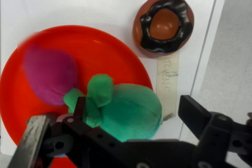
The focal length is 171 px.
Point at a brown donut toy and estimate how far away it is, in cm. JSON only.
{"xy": [163, 25], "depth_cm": 17.1}
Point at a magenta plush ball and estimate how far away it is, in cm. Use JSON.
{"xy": [52, 74], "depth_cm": 17.1}
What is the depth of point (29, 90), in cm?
22.0
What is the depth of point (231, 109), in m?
1.076
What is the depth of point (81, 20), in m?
0.203
